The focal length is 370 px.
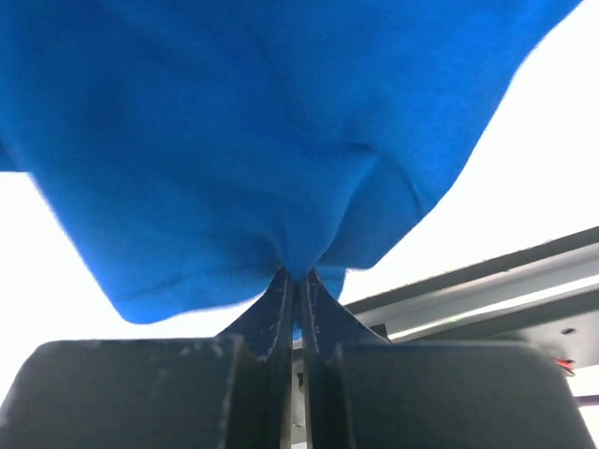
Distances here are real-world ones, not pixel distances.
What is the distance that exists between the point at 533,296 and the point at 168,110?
0.19 metres

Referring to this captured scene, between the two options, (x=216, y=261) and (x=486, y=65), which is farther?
(x=216, y=261)

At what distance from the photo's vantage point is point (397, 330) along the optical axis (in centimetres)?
19.5

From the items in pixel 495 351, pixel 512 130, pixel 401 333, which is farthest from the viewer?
pixel 401 333

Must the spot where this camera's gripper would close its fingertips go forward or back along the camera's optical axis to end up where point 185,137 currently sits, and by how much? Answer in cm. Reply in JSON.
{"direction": "back", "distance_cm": 3.9}

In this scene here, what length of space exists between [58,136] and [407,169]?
112 mm

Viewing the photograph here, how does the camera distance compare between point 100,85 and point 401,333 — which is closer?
point 100,85

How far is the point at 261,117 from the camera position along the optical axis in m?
0.11

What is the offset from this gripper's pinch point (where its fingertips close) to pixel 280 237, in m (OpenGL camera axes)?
(-0.007, 0.013, 0.015)

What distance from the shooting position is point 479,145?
128 millimetres

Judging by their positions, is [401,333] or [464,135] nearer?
[464,135]

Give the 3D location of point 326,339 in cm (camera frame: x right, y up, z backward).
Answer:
(0.5, -2.3, -7.3)

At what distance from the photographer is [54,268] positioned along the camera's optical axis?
0.16 meters

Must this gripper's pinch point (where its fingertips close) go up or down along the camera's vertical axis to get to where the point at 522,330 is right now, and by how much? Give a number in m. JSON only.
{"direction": "down", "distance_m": 0.040}

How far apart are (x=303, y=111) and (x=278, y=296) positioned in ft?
0.18

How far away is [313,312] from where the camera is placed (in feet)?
0.30

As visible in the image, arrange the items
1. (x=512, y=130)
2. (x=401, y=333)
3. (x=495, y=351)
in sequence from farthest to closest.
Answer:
(x=401, y=333), (x=512, y=130), (x=495, y=351)

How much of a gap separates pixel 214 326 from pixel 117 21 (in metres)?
0.14

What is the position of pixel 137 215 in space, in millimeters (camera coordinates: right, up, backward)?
(-60, 3, -129)

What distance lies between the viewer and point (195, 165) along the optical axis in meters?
0.12

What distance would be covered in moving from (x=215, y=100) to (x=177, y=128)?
1.5 centimetres

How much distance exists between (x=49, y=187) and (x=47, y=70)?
41mm

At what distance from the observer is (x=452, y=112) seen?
113 mm

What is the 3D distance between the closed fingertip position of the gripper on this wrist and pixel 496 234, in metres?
0.09

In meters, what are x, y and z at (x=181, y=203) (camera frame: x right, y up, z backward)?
(-0.043, 0.007, -0.127)

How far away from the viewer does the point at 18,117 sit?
104 mm

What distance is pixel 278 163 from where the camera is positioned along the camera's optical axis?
11.5 cm
